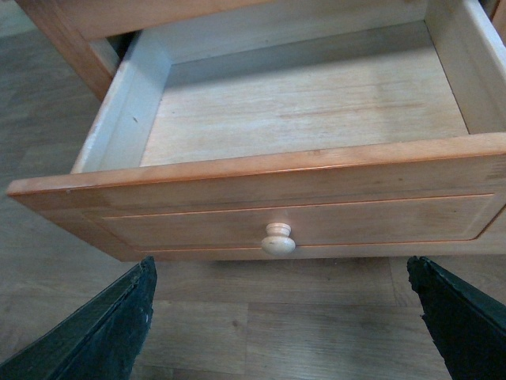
the drawer near (317, 211) left/right from fingers (cm; positive means right):
+3.3
the drawer near (317, 211) forward distance from tips along the approach axis (cm):
9.7
